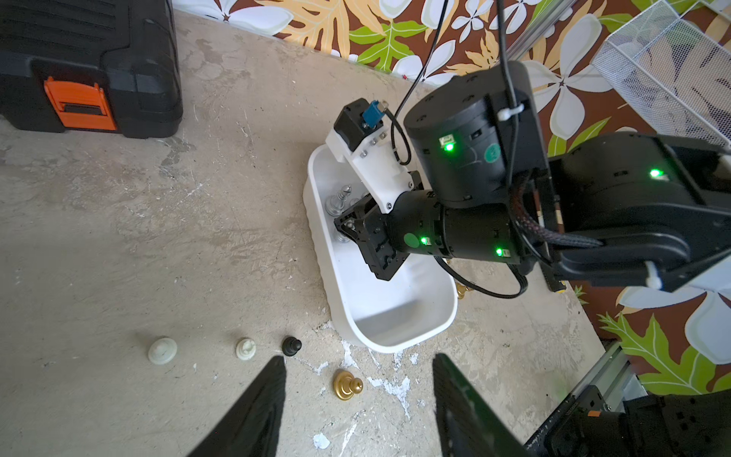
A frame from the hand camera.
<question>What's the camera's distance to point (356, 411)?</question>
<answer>27.7 centimeters</answer>
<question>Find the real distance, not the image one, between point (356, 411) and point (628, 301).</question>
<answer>69.2 centimeters</answer>
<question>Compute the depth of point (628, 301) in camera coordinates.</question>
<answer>58.8 centimeters</answer>
